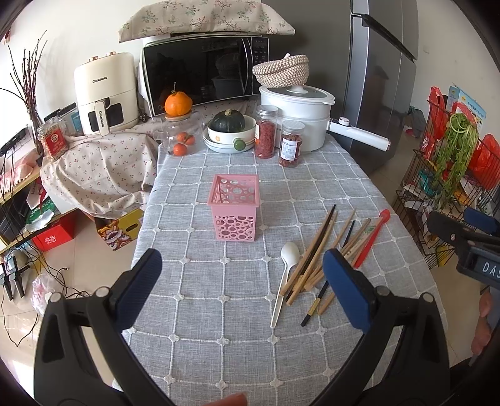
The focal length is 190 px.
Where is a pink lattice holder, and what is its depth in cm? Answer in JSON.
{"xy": [230, 220], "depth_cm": 31.0}
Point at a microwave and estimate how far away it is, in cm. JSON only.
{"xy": [207, 66], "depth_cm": 52.1}
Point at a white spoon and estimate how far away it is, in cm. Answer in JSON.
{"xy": [290, 255], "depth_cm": 30.4}
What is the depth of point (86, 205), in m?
0.53
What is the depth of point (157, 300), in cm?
25.5
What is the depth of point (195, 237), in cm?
35.4
